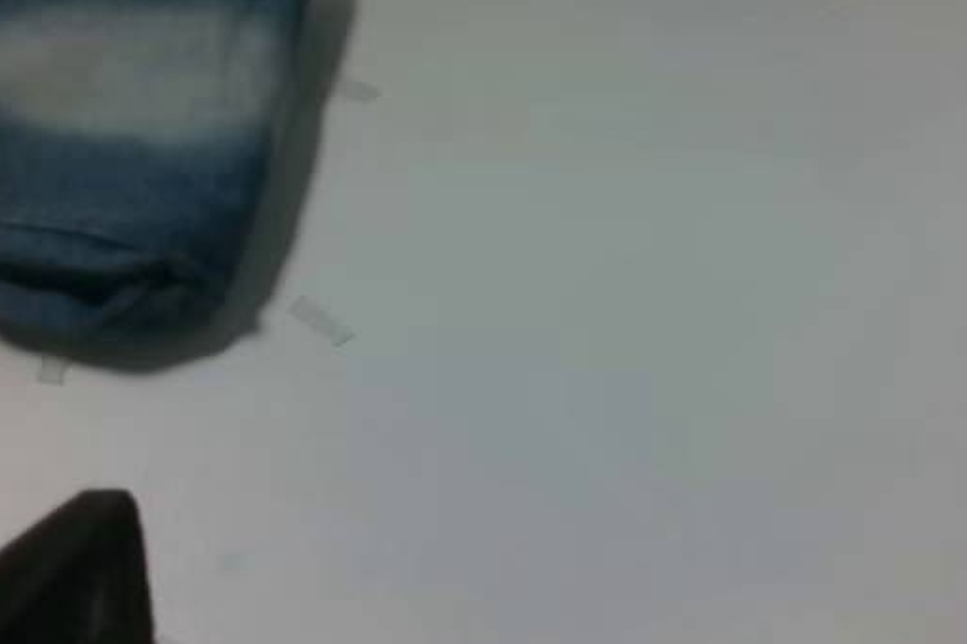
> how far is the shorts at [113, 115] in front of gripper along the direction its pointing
39.6 cm in the pointing direction.
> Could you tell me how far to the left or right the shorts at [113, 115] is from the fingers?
Best guess: 17.2 cm to the left.
